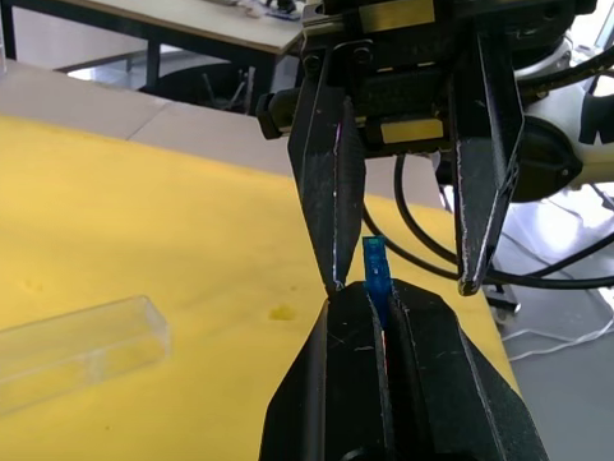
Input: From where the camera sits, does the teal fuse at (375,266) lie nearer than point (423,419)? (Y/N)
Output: N
